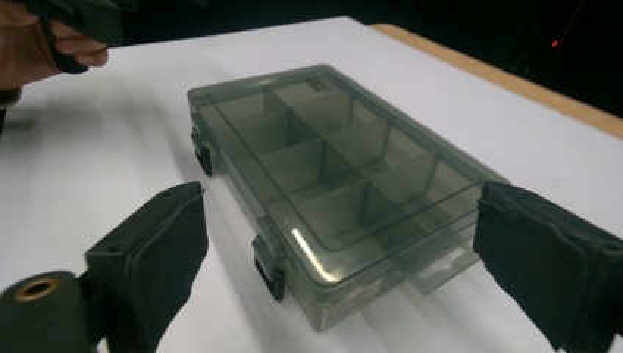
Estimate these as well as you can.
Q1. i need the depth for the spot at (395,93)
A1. 36.1 cm.

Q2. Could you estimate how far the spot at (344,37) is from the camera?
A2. 50.2 cm.

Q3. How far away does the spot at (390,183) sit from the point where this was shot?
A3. 20.1 cm.

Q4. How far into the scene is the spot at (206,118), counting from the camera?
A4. 22.1 cm.

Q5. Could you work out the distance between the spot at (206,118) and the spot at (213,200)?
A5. 5.8 cm.

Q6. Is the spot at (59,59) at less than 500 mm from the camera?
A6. Yes.

